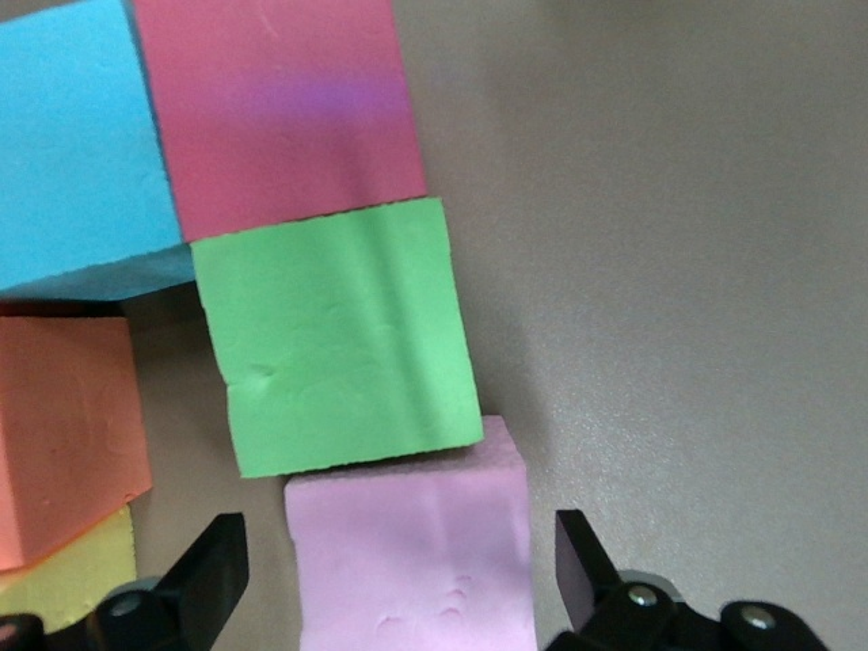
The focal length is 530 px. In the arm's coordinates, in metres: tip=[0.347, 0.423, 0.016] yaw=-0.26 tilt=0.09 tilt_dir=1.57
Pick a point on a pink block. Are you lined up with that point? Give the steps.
Pink block: pixel (407, 556)
Going straight down, the gripper lands at: (402, 518)
Offset right in the picture ≈ 0.005 m
Offset up in the picture ≈ 0.006 m (as if seen from straight overhead; perspective puts the point's pixel below the landing spot)
Picture right, in the arm's axes = (cos(yaw), sin(yaw)) = (cos(-0.26), sin(-0.26)) = (0.966, -0.257)
Picture up, in the arm's axes = (-sin(yaw), cos(yaw)) = (0.257, 0.966)
Move = offset right × picture right + offset up × picture up = 0.005 × (0.966, -0.257) + 0.006 × (0.257, 0.966) = (0.006, 0.005) m
New position = tip + move = (0.347, 0.423) + (0.006, 0.005) = (0.353, 0.428) m
Length of the move = √(0.006² + 0.005²) = 0.008 m
Lined up (within 0.02 m)? 0.008 < 0.02, so yes
